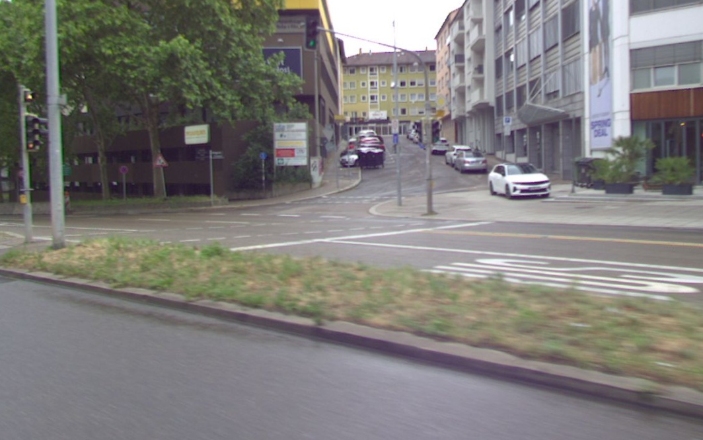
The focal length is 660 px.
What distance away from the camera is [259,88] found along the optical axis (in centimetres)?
3891

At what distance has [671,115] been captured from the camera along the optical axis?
2684cm

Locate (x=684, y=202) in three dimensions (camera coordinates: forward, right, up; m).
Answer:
(21.29, 11.27, 0.57)

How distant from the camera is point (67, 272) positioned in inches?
425

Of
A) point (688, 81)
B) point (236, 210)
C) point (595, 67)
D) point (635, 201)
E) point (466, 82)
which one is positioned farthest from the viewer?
point (466, 82)

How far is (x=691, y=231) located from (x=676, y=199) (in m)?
7.61

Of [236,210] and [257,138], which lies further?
[257,138]

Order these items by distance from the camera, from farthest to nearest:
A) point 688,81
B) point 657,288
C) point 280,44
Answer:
1. point 280,44
2. point 688,81
3. point 657,288

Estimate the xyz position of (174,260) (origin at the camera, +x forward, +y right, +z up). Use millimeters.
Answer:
(11163, -2850, -619)

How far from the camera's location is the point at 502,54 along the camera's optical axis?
52.4 meters

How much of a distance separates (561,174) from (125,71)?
2461 cm

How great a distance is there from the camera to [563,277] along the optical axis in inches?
354

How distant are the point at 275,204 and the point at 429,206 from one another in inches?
540

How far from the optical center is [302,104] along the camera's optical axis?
5502 centimetres

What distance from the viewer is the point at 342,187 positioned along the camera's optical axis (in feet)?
140

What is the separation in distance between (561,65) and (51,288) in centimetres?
3300

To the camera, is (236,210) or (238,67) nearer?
(236,210)

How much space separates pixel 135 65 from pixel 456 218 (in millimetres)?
20481

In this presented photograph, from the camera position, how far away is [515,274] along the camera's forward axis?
920 centimetres

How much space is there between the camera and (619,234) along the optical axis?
1509 centimetres

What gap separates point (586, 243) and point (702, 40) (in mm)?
17675

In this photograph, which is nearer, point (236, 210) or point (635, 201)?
point (635, 201)

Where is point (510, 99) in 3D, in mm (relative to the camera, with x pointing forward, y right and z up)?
(51569, 12794, 9385)
